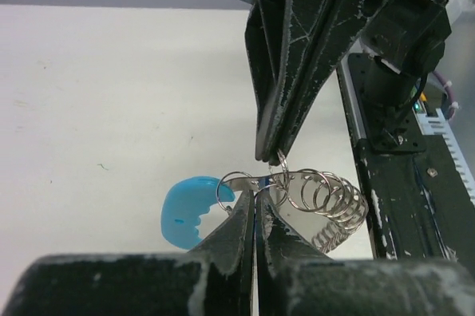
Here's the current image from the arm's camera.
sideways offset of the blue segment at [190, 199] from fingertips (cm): 3.7 to the left
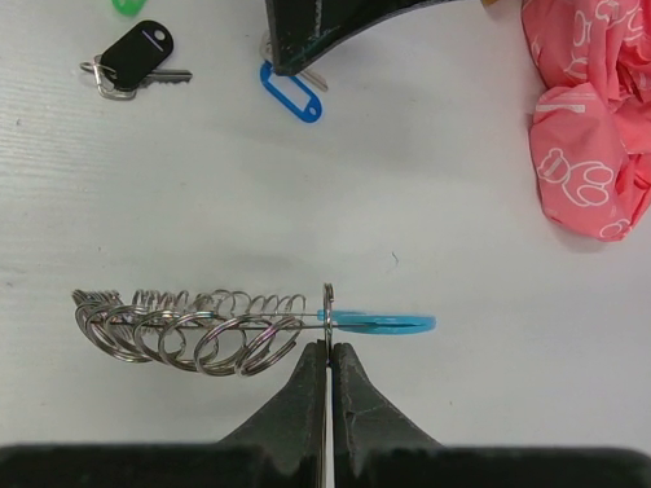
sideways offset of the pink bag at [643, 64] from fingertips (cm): 26.4 to the right
